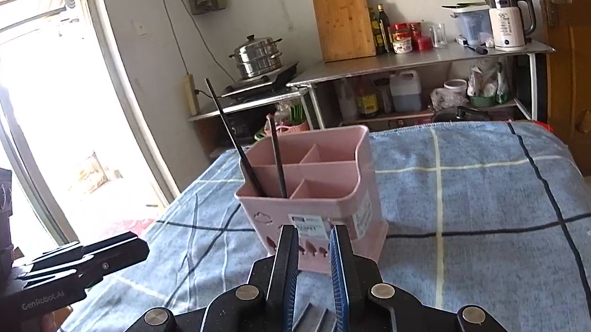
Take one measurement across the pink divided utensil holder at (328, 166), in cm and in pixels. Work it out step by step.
True span ≈ 17.2 cm
Edge pixels: (296, 133), (324, 273)
Apparent span = √((324 - 296)² + (273 - 133)²) = 143 px
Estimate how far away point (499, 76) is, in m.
1.21
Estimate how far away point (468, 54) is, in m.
1.04
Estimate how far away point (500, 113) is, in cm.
126.9
